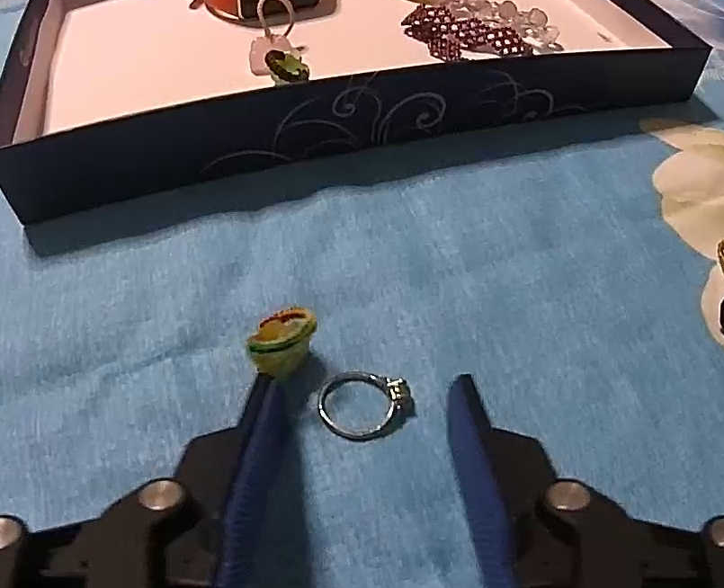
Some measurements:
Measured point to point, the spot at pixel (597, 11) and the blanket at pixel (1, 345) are 32cm apart.
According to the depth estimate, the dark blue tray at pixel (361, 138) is 18cm from the camera.
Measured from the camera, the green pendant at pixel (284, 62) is 20cm away.
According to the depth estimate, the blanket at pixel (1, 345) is 13cm from the camera.
